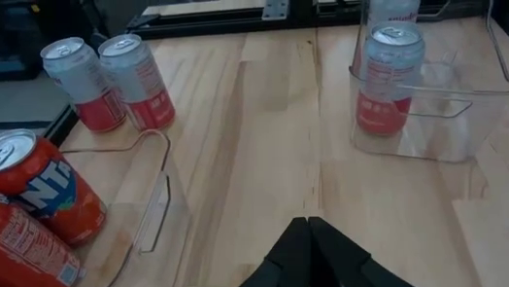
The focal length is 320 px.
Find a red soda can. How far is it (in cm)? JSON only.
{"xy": [393, 53], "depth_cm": 32.8}
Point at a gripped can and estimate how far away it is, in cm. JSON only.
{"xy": [126, 56], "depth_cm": 38.4}
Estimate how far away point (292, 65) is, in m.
0.552
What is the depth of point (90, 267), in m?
0.333
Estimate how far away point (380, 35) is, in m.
0.341
